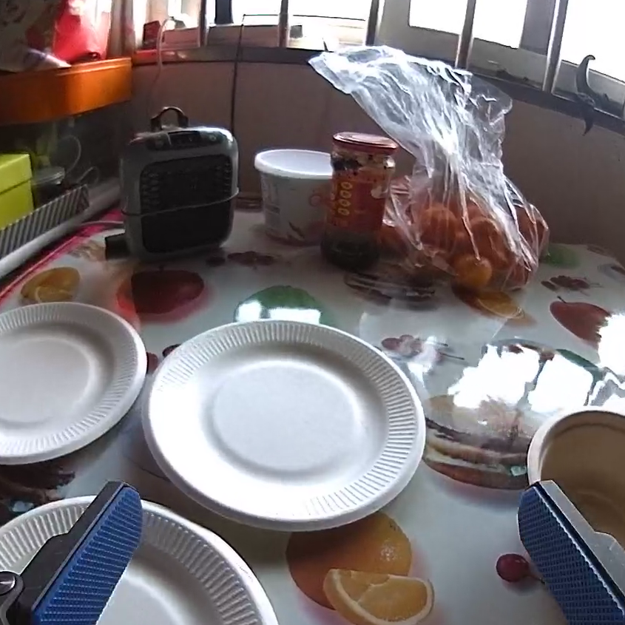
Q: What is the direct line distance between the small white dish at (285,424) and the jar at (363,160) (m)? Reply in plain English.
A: The segment joining the small white dish at (285,424) and the jar at (363,160) has a length of 0.261 meters.
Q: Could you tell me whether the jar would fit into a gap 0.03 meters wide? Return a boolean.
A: false
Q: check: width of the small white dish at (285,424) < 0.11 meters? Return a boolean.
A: false
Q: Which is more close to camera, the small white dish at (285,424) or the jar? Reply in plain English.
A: Looking at the small white dish at (285,424) and the jar, what sits nearer the lens is the small white dish.
